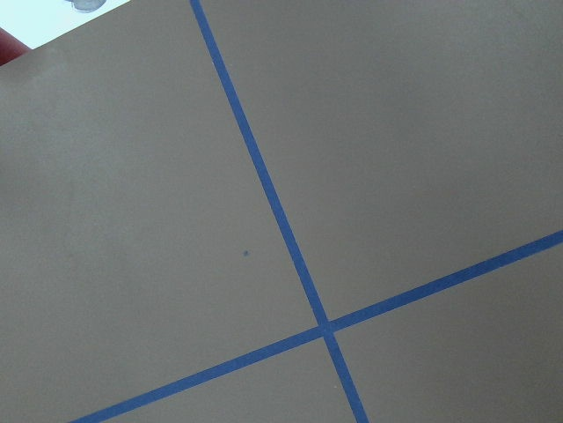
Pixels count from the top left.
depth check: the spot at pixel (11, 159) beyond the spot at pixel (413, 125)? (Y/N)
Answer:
Y
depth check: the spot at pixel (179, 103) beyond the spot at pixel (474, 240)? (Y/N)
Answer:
Y
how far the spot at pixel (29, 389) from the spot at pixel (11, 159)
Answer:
9.6 inches
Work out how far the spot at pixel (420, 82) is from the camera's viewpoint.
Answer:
15.4 inches
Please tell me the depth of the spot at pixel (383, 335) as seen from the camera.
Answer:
14.4 inches
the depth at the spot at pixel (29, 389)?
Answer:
16.1 inches
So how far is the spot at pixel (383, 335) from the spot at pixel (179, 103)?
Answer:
12.0 inches
